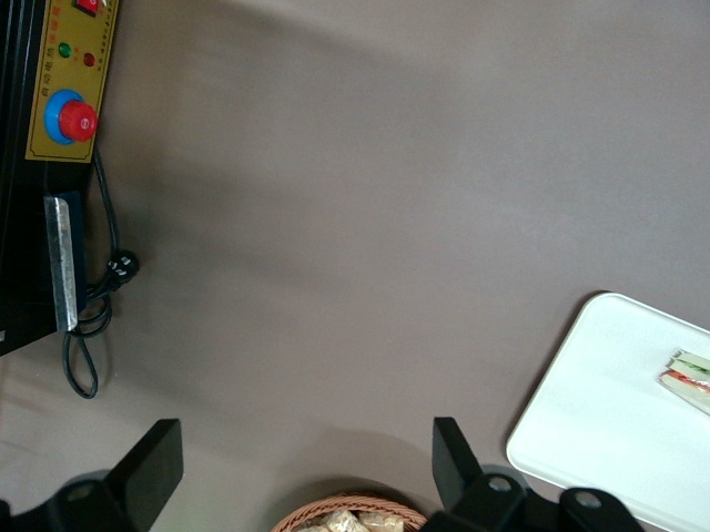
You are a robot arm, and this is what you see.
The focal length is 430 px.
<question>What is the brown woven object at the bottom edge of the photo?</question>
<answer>It is a wicker basket.</answer>
<question>What's the depth of the tray at column 609, row 409 in this frame?</question>
<answer>around 53.2 cm</answer>
<question>Give me the depth of the point at column 652, row 486.</question>
<answer>around 55.1 cm</answer>
<question>Guess how far the point at column 381, row 239 is from the lens.</question>
<answer>around 50.7 cm</answer>
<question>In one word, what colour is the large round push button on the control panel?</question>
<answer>Red</answer>
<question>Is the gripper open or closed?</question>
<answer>It is open.</answer>
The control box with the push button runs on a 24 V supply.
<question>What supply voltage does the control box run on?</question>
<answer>24 V</answer>
<question>What is the distance between the camera and the point at column 2, row 251?</question>
<answer>around 34.9 cm</answer>
